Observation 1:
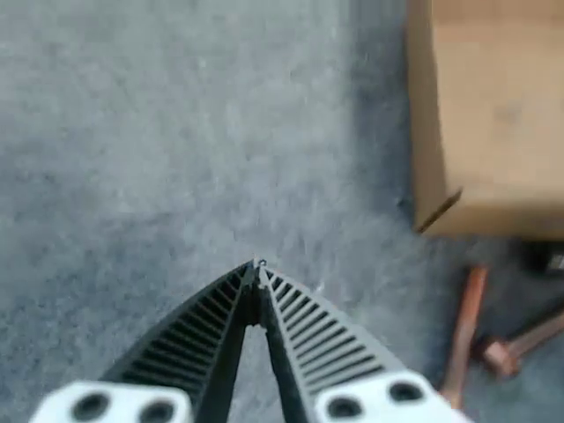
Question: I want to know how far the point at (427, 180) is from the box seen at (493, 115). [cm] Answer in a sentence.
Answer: The estimated distance from the box seen at (493, 115) to the point at (427, 180) is 7.8 centimetres.

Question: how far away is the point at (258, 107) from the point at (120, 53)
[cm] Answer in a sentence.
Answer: Measured point to point, the point at (120, 53) and the point at (258, 107) are 10.5 centimetres apart.

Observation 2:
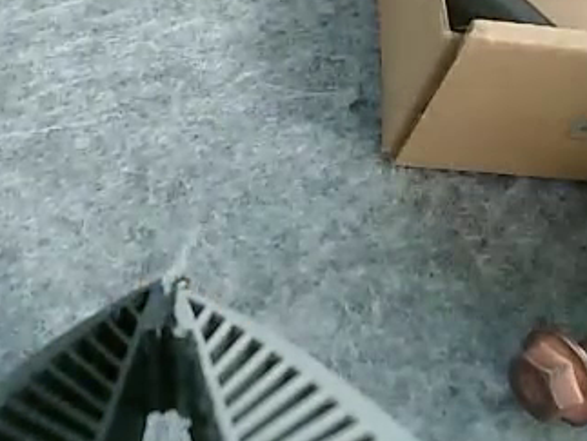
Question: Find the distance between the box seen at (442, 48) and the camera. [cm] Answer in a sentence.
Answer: In this image, the depth of the box seen at (442, 48) is roughly 16.2 centimetres.

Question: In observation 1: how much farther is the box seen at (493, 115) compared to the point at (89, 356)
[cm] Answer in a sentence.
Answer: Along the optical axis, the box seen at (493, 115) is offset behind the point at (89, 356) by 3.5 centimetres.

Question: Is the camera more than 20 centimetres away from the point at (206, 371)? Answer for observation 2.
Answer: No

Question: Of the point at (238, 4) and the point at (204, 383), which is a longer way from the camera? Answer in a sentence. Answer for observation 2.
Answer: Given the point at (238, 4) and the point at (204, 383), the farther one from the lens is the point at (238, 4).

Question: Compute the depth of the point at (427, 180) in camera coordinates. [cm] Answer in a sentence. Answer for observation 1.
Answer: The z-distance from the camera to the point at (427, 180) is 19.3 centimetres.

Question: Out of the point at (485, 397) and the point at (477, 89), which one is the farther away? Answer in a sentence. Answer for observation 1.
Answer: Between the point at (485, 397) and the point at (477, 89), the more distant from the lens is the point at (477, 89).

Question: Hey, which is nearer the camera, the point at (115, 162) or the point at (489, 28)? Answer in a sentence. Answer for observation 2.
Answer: In the depth comparison of the point at (115, 162) and the point at (489, 28), the closer one is the point at (489, 28).

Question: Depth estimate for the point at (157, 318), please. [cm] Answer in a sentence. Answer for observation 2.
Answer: The range from the camera to the point at (157, 318) is 12.2 centimetres.

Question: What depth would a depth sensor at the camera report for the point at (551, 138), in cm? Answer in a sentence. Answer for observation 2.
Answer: The point at (551, 138) lies at roughly 19.1 centimetres from the camera.

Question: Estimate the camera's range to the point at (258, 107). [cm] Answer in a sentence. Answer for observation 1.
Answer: Looking through the camera, the point at (258, 107) is about 24.6 centimetres away.

